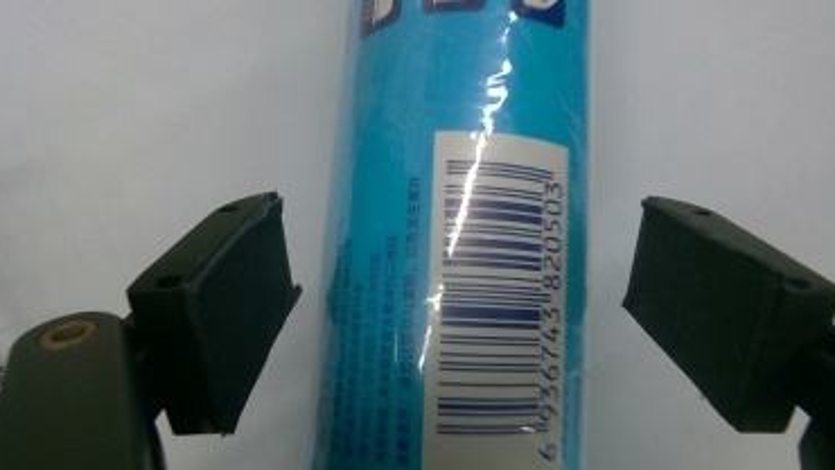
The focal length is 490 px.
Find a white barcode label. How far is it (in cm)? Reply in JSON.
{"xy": [499, 306], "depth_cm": 8.0}
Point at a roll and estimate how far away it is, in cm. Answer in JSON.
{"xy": [463, 227], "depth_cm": 8.0}
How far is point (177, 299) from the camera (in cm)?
7.0
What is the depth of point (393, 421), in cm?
7.9
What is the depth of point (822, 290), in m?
0.071
